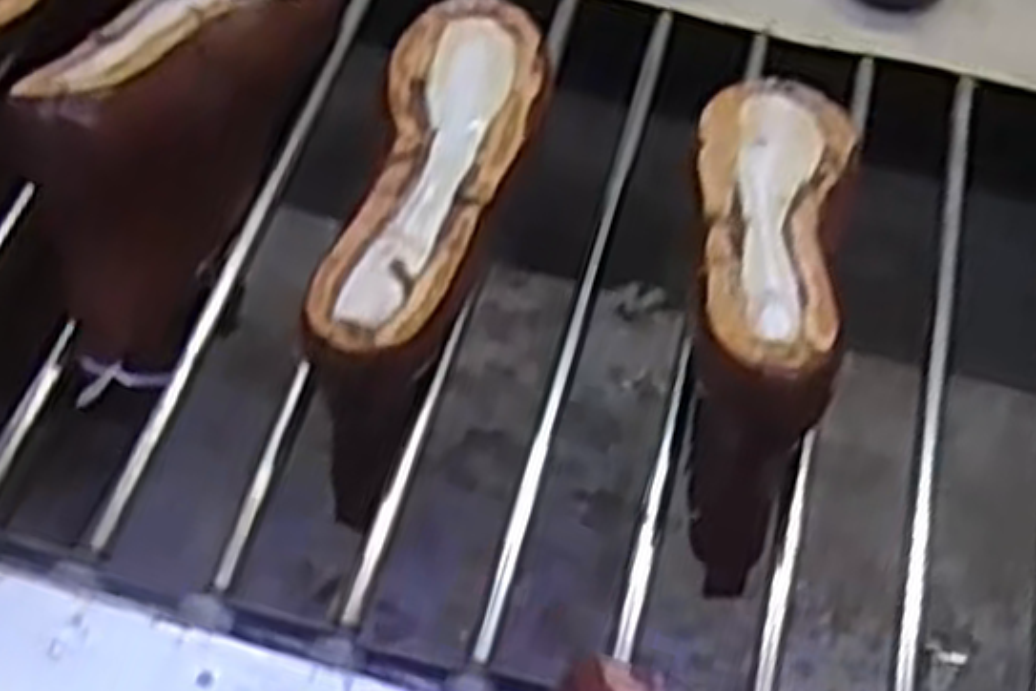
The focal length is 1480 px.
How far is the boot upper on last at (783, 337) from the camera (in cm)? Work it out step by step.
Opposite edges: (748, 78), (738, 596)
True size ~ 25.2 cm
Size in pixels = sqrt((748 - 738)**2 + (596 - 78)**2) = 518 px
Depth = focal length * true size / size in pixels = 1480 * 25.2 / 518 = 72.0 cm
